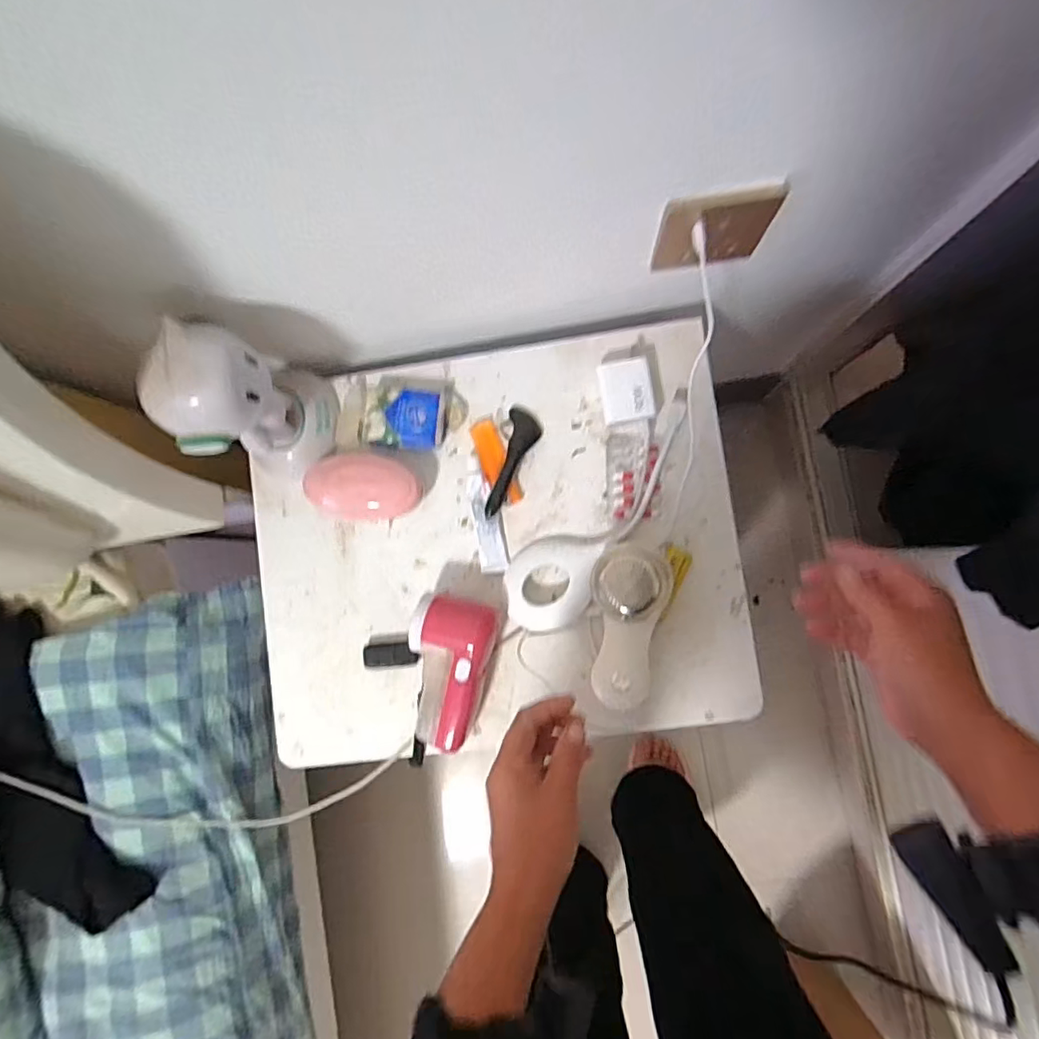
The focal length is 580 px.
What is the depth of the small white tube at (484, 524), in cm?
56.1
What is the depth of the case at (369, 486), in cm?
55.9
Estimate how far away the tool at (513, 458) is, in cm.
55.5
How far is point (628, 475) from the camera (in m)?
0.543
